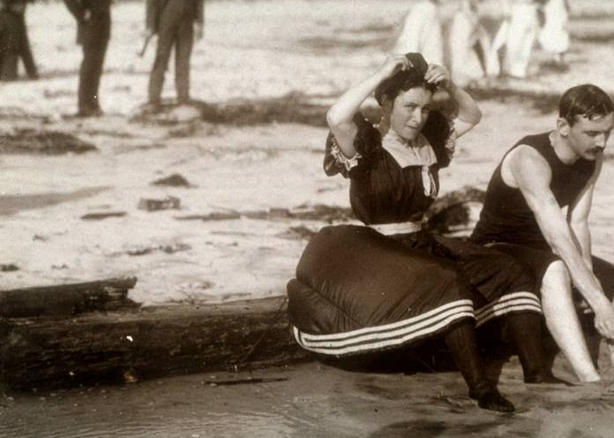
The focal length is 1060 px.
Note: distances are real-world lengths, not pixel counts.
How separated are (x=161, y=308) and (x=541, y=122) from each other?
794 cm

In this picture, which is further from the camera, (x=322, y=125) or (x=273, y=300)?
(x=322, y=125)

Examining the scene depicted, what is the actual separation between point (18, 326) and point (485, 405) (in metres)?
2.12

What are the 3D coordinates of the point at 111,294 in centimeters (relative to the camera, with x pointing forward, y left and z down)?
(547, 100, 39)

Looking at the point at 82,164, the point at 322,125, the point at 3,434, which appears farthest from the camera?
the point at 322,125

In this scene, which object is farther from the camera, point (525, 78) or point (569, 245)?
point (525, 78)

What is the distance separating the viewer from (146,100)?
12860mm

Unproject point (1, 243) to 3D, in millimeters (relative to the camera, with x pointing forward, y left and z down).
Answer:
(7305, 2073, 167)

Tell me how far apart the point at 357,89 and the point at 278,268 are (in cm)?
222

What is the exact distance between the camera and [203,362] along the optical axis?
5.20 metres

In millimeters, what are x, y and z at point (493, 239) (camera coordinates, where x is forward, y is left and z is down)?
(5476, -968, 105)

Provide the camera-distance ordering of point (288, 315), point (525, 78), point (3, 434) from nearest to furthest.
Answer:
1. point (3, 434)
2. point (288, 315)
3. point (525, 78)

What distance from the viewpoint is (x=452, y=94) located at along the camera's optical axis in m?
5.34

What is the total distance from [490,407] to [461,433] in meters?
0.32

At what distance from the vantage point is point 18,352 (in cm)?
483

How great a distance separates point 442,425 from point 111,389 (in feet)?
5.14

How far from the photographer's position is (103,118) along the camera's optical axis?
11.9 metres

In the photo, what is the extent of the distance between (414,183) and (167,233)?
3.00 meters

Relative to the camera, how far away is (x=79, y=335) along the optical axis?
4914 mm

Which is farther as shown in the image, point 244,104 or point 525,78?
point 525,78

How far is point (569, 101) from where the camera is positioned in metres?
5.07

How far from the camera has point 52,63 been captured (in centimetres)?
1479

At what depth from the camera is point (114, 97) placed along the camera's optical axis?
1283cm
